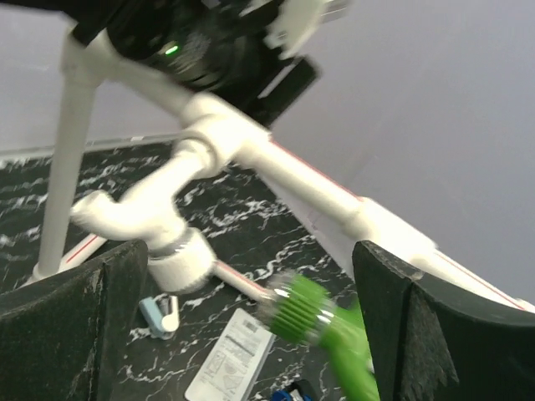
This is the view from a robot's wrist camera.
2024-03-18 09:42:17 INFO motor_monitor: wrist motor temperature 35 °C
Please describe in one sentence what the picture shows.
Two black gripper fingers are positioned above a dark, white-veined surface, with white pipes and fittings, a green ribbed object and several small items in view.
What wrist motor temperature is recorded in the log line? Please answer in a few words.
35 °C
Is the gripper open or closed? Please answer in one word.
Open
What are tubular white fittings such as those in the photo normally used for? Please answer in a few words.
Joining pipes together
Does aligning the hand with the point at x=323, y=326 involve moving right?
yes
